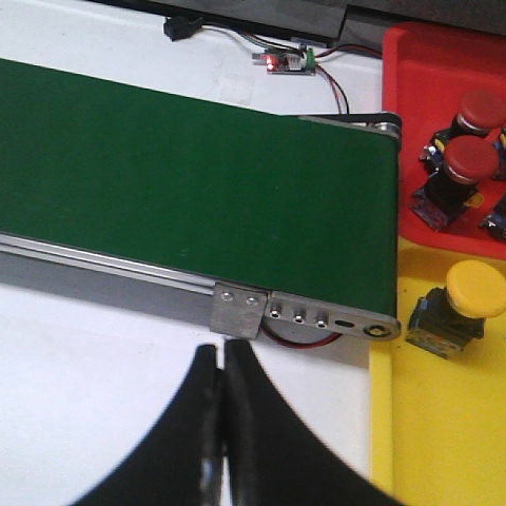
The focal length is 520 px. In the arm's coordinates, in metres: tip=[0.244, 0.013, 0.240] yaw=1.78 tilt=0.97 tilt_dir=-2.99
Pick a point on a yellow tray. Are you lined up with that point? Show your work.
Yellow tray: pixel (466, 424)
Spot straight below the gripper: below the picture
Offset right in the picture ≈ 0.174 m
Offset up in the picture ≈ 0.056 m
Picture right, in the arm's axes = (cos(yaw), sin(yaw)) = (cos(1.78), sin(1.78)) = (-0.208, 0.978)
Picture up, in the arm's axes = (-sin(yaw), cos(yaw)) = (-0.978, -0.208)
Move = offset right × picture right + offset up × picture up = 0.174 × (-0.208, 0.978) + 0.056 × (-0.978, -0.208) = (-0.091, 0.159) m
Target = tip + move = (0.244, 0.013) + (-0.091, 0.159) = (0.153, 0.172) m
Length of the move = √((-0.091)² + 0.159²) = 0.183 m
Lined up (within 0.02 m)? 0.183 ≥ 0.02, so no
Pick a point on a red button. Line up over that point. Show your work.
Red button: pixel (482, 110)
Spot straight below the gripper: below the picture
Offset right in the picture ≈ 0.207 m
Offset up in the picture ≈ 0.263 m
Picture right, in the arm's axes = (cos(yaw), sin(yaw)) = (cos(1.78), sin(1.78)) = (-0.208, 0.978)
Picture up, in the arm's axes = (-sin(yaw), cos(yaw)) = (-0.978, -0.208)
Move = offset right × picture right + offset up × picture up = 0.207 × (-0.208, 0.978) + 0.263 × (-0.978, -0.208) = (-0.300, 0.148) m
Target = tip + move = (0.244, 0.013) + (-0.300, 0.148) = (-0.056, 0.161) m
Length of the move = √((-0.300)² + 0.148²) = 0.335 m
Already lined up (within 0.02 m)? 0.335 ≥ 0.02, so no
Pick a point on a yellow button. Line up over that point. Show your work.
Yellow button: pixel (478, 289)
Spot straight below the gripper: below the picture
Offset right in the picture ≈ 0.162 m
Offset up in the picture ≈ 0.112 m
Picture right, in the arm's axes = (cos(yaw), sin(yaw)) = (cos(1.78), sin(1.78)) = (-0.208, 0.978)
Picture up, in the arm's axes = (-sin(yaw), cos(yaw)) = (-0.978, -0.208)
Move = offset right × picture right + offset up × picture up = 0.162 × (-0.208, 0.978) + 0.112 × (-0.978, -0.208) = (-0.143, 0.135) m
Target = tip + move = (0.244, 0.013) + (-0.143, 0.135) = (0.101, 0.148) m
Length of the move = √((-0.143)² + 0.135²) = 0.197 m
Already lined up (within 0.02 m)? 0.197 ≥ 0.02, so no
